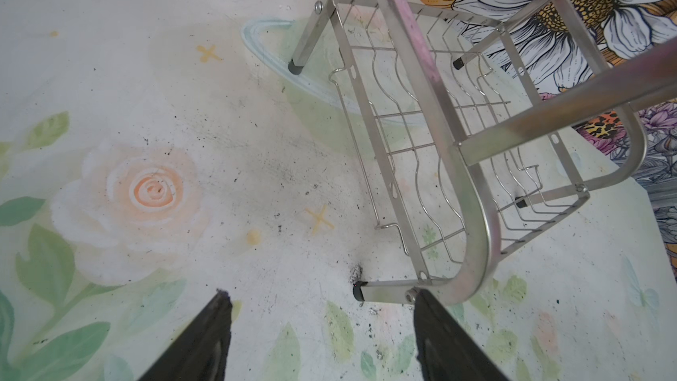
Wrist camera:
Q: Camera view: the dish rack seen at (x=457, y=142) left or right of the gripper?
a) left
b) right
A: b
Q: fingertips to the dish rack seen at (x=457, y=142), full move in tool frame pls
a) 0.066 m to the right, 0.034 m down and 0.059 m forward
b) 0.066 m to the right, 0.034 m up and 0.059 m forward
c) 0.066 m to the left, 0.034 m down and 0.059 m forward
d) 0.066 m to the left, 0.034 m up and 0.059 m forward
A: b
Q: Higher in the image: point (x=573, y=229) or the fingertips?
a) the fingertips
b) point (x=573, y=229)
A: b
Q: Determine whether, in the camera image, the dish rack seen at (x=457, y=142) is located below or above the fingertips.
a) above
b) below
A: a
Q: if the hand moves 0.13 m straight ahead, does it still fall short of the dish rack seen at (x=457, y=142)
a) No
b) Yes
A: a
